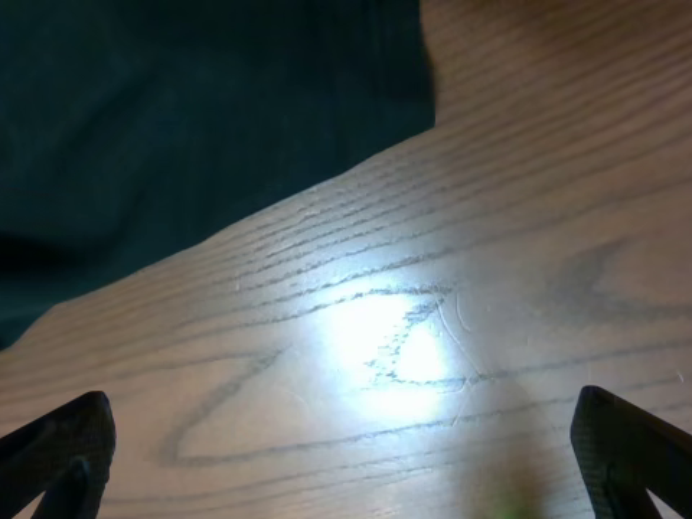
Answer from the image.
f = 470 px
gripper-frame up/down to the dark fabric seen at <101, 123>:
Up 1.6in
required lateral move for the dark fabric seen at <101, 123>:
Left
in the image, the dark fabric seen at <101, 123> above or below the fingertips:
Above
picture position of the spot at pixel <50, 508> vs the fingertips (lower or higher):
Lower
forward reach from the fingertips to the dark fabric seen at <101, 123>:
5.2in
